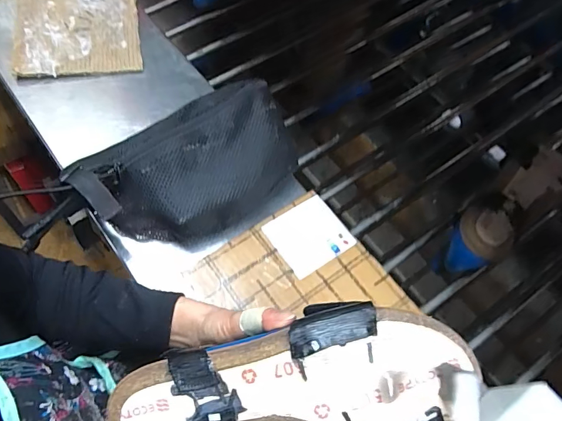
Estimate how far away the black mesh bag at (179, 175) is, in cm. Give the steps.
Edge pixels: (92, 210), (282, 109)
Actual size ≈ 24.1 cm
Apparent size = √((282 - 92)² + (210 - 109)²) = 215 px
Focal length ≈ 410 px
Distance = focal length · actual size / apparent size = 410 · 24.1 / 215 = 46.0 cm
